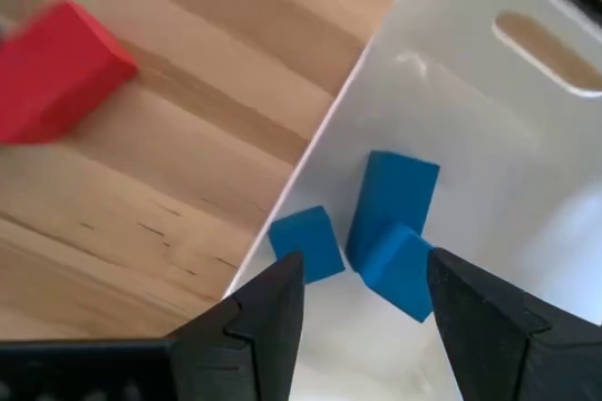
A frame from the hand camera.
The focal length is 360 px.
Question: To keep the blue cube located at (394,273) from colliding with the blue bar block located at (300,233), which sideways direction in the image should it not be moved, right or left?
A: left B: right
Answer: A

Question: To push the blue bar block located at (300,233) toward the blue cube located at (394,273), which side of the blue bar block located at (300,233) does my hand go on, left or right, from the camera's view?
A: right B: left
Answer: B

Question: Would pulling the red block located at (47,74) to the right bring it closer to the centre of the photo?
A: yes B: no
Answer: A

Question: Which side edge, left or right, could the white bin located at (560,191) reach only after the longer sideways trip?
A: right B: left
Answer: B

